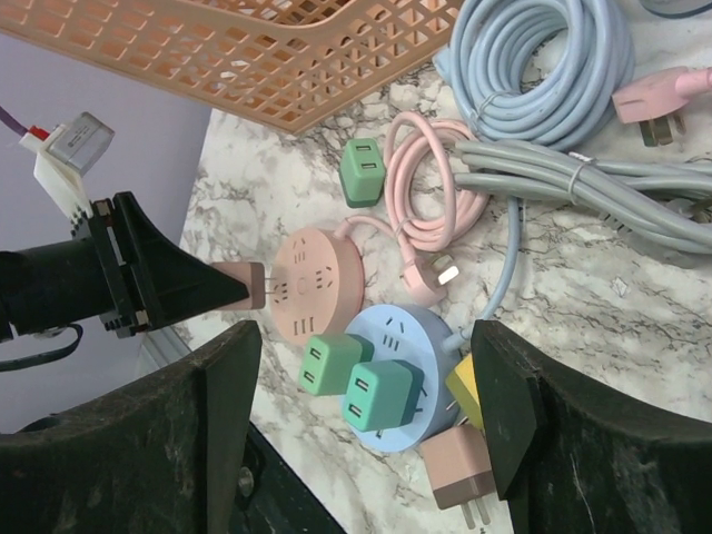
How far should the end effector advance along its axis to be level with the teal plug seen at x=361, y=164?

22.8 centimeters

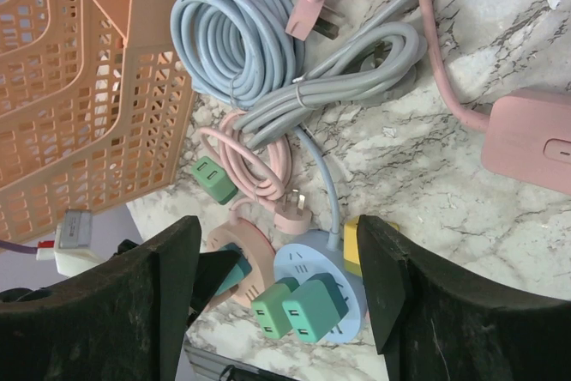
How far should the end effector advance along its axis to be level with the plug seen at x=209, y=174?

18.0 centimeters

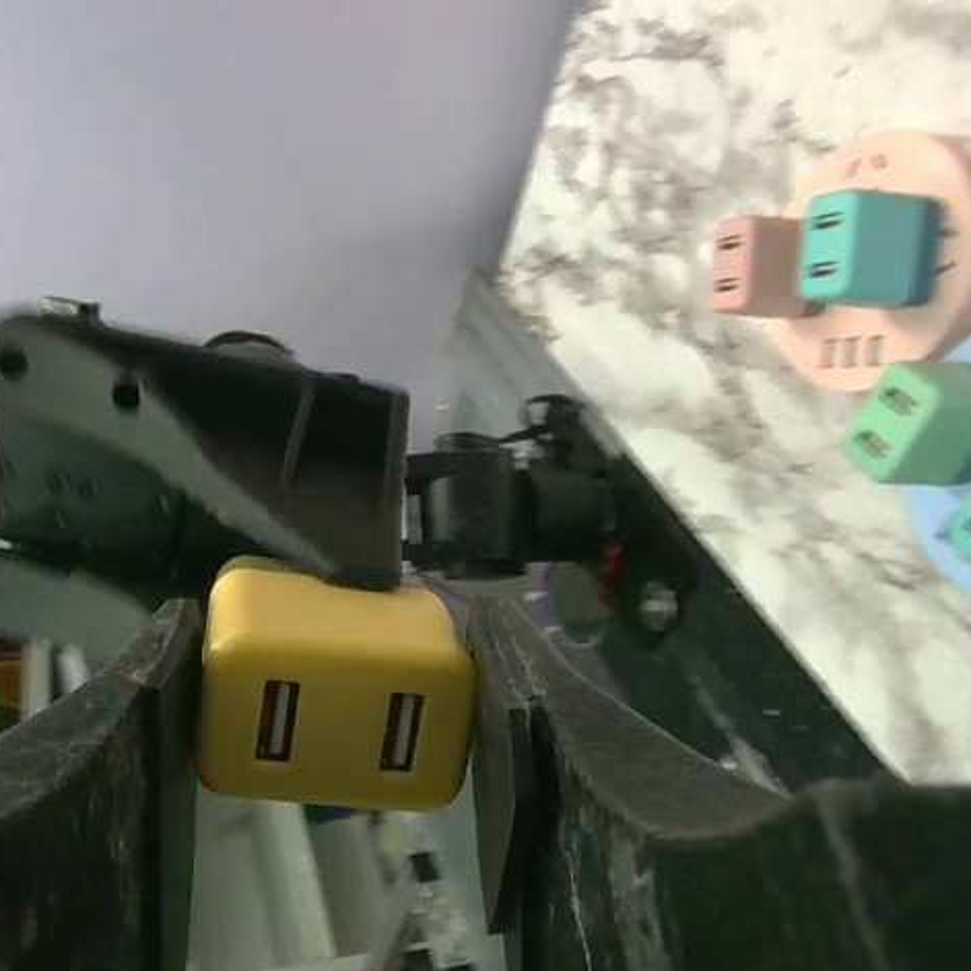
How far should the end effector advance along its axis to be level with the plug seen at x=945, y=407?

12.9 centimeters

